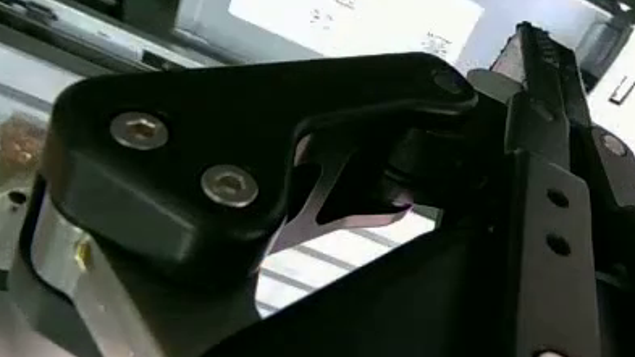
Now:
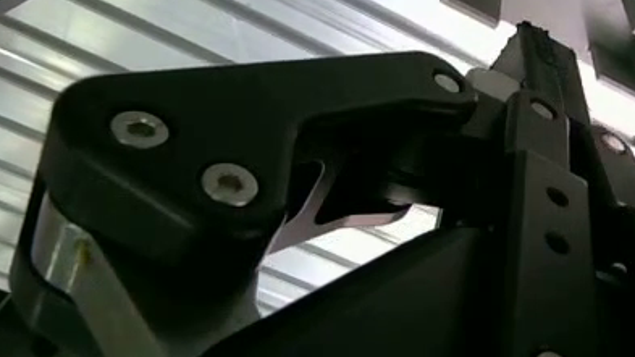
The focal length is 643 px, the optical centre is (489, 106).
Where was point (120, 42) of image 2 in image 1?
hidden
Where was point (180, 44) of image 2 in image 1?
hidden
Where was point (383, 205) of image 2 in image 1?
on the gripper
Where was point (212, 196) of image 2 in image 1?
on the gripper
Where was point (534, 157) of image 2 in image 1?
on the gripper
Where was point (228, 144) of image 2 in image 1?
on the gripper
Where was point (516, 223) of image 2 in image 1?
on the gripper
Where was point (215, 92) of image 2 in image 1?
on the gripper
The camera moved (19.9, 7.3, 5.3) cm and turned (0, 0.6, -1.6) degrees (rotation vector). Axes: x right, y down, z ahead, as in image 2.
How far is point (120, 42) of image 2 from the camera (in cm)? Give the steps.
Same point in image 1: hidden, so can't triangulate
Estimated depth ≈ 39.0 cm
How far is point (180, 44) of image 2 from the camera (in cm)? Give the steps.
Same point in image 1: hidden, so can't triangulate
Estimated depth ≈ 38.9 cm
